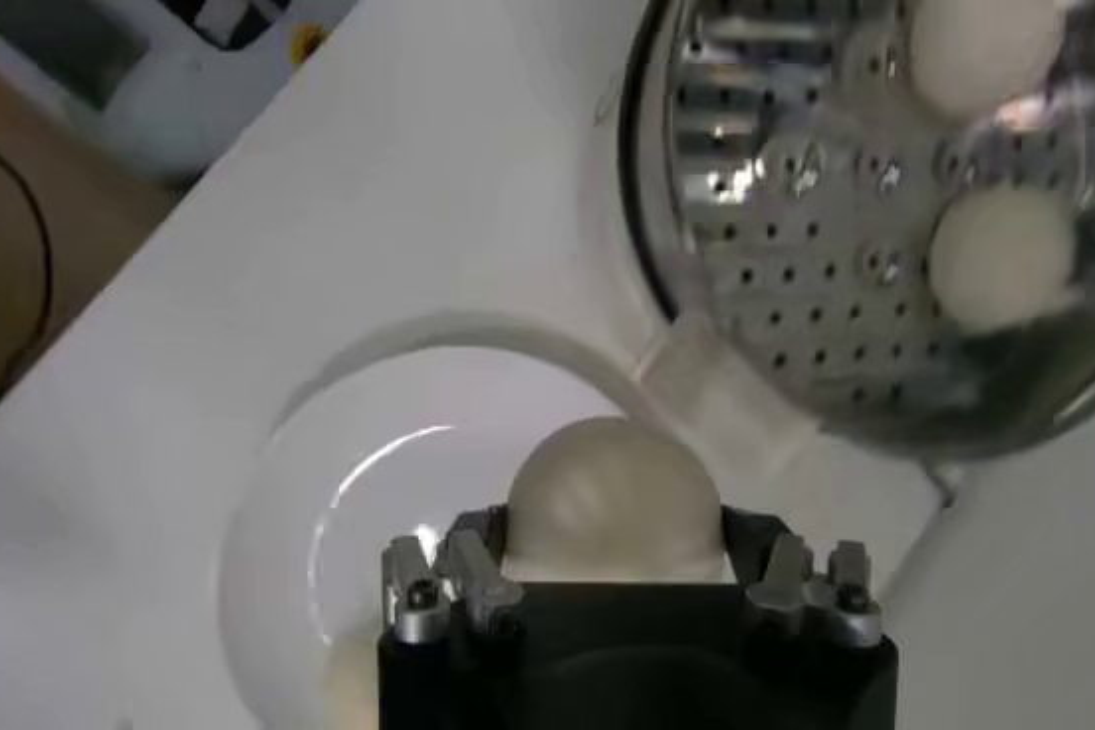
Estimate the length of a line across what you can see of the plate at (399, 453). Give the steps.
Real size ≈ 27.1 cm
Opposite edges: (226, 656), (513, 353)
Size in pixels = √((513 - 226)² + (656 - 353)²) = 417 px
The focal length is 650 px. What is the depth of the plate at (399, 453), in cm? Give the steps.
Depth = focal length × real size / size in pixels = 650 × 27.1 / 417 = 42.2 cm
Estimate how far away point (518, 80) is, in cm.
45.8
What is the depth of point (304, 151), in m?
0.428
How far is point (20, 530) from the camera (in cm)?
40.4
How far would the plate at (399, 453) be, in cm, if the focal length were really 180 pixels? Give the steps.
Depth = focal length × real size / size in pixels = 180 × 27.1 / 417 = 11.7 cm
